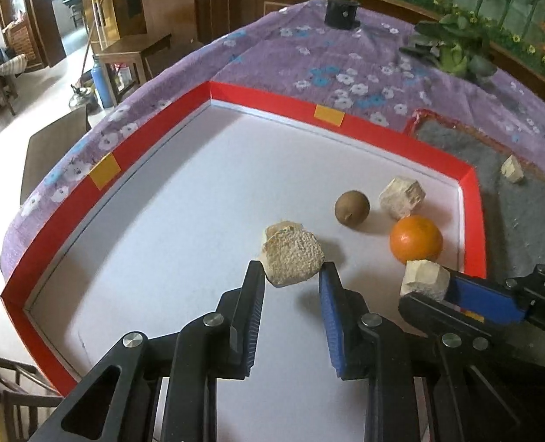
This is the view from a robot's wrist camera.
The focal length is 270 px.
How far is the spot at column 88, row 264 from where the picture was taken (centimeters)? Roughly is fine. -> 15 centimeters
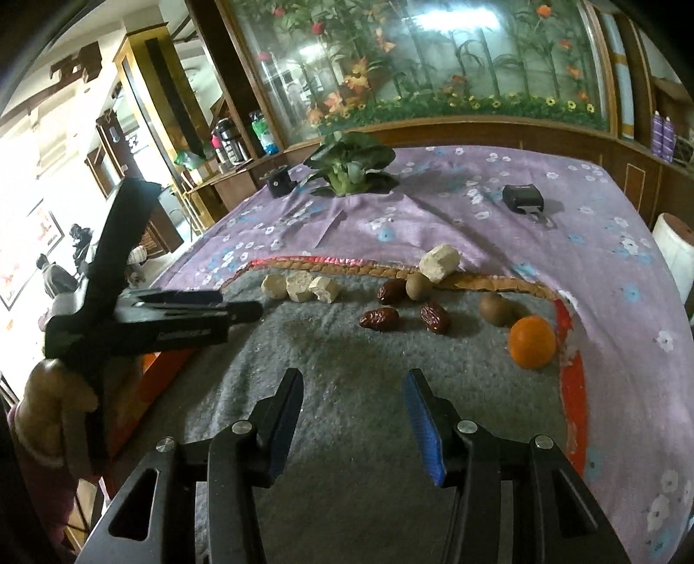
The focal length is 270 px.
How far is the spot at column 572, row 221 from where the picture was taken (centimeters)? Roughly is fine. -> 24 centimeters
